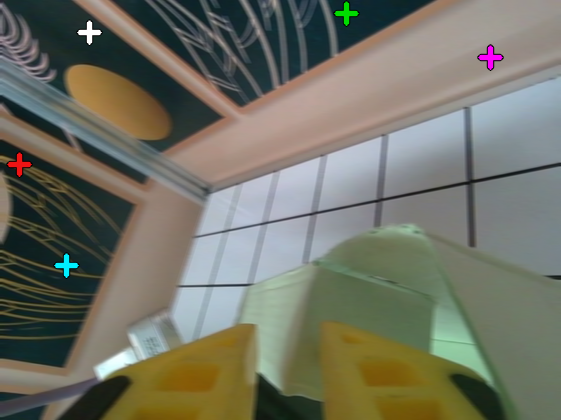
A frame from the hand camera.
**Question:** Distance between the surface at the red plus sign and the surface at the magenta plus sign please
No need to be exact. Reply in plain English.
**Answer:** approx 683 mm

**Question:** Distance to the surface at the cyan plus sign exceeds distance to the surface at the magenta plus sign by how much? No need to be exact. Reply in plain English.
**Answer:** Estimated 225 mm.

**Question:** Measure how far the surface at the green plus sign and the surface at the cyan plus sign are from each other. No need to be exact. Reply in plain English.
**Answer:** It's about 573 mm.

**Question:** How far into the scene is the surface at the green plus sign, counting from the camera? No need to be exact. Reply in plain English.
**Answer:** Close to 356 mm.

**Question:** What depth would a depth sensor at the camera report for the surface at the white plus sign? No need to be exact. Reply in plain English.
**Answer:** The surface at the white plus sign sits about 456 mm away.

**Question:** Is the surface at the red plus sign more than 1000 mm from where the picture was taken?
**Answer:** No.

